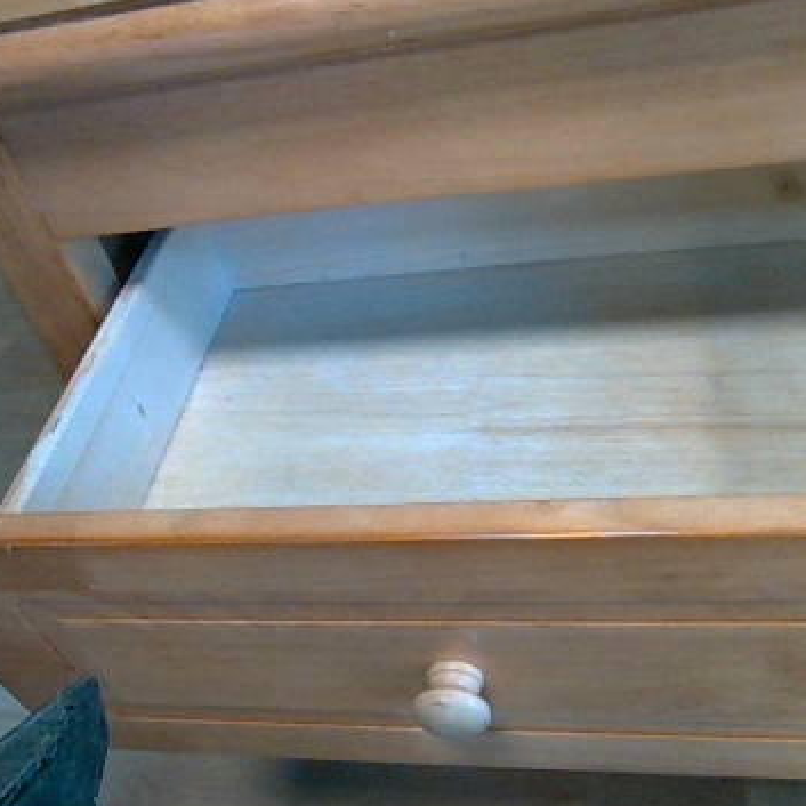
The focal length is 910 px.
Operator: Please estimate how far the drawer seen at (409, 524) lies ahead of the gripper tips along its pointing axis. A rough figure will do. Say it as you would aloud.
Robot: five inches
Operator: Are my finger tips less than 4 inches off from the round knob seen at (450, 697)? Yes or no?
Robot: no
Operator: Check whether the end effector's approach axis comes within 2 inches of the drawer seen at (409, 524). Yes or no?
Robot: no
